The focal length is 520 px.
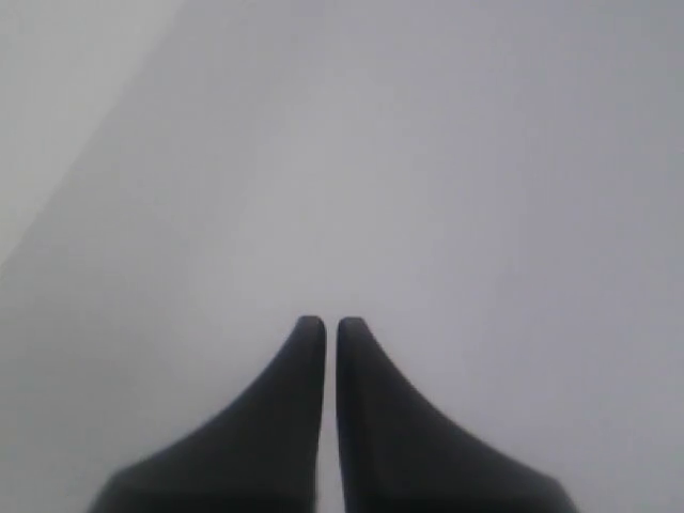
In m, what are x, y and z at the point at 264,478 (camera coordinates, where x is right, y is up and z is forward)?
(-0.008, -0.026, 0.056)

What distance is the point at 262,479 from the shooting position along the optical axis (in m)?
0.06

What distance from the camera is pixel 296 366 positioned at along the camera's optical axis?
0.297 ft

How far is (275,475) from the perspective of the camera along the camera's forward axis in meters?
0.06

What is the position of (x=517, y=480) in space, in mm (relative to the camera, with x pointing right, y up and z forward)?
(18, -26, 55)

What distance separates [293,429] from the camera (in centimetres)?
6.8

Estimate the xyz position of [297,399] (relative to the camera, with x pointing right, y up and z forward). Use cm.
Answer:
(-0.6, -2.6, 8.1)

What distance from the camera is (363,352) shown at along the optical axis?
96mm

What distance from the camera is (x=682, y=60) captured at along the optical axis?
1.134 feet

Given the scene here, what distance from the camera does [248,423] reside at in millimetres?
71

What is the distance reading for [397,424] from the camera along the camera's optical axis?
0.07 m

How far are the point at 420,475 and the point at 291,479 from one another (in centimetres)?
1.4

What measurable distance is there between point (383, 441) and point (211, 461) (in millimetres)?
21

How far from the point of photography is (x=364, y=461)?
5.9cm
